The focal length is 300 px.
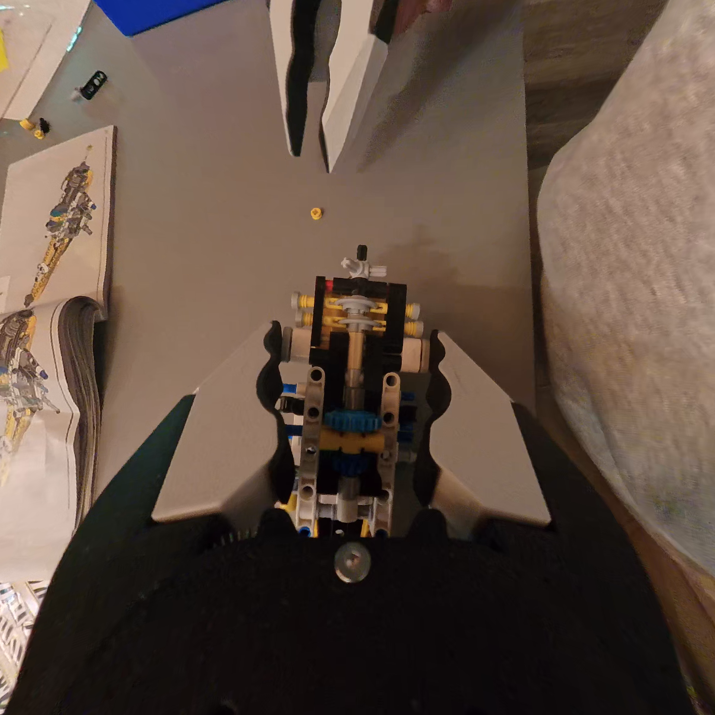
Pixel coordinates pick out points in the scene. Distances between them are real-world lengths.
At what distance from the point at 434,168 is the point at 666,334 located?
0.551 ft

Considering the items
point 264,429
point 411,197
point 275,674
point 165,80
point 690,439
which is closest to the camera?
point 275,674

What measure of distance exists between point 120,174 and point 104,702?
360 mm

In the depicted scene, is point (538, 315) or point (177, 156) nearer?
point (538, 315)

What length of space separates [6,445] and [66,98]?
1.127ft

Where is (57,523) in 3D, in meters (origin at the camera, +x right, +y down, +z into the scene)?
(-0.205, 0.113, 0.205)

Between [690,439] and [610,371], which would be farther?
[610,371]

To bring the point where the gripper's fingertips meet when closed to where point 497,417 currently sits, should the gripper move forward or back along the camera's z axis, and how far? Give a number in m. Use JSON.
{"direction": "back", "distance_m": 0.068}

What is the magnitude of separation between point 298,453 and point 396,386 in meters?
0.067

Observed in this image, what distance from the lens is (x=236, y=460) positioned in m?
0.072

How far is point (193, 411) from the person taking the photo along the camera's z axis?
0.085 metres

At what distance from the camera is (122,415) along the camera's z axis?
0.712 ft

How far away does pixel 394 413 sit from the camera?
0.419 ft

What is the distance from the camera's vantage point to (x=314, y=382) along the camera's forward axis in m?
0.127

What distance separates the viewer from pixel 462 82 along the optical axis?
21.5 centimetres

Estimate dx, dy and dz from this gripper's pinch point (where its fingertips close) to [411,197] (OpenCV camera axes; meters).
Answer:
(0.037, -0.095, 0.052)

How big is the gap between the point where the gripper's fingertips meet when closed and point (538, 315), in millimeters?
110

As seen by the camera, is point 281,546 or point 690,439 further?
point 690,439

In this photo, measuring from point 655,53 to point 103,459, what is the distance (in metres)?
0.354

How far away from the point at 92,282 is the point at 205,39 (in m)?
0.252

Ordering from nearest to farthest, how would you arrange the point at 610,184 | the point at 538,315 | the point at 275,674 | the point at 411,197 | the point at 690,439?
the point at 275,674 < the point at 690,439 < the point at 610,184 < the point at 538,315 < the point at 411,197

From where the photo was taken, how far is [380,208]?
8.21 inches

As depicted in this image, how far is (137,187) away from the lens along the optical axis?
0.262m

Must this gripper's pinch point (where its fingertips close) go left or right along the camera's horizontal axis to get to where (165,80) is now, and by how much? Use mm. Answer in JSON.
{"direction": "left", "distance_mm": 181}

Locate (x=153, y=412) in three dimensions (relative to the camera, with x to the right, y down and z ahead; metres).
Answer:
(-0.145, 0.039, 0.212)

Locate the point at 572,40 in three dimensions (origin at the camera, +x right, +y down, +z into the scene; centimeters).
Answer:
(71.3, -105.3, 99.5)

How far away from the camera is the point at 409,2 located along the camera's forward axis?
0.166 metres
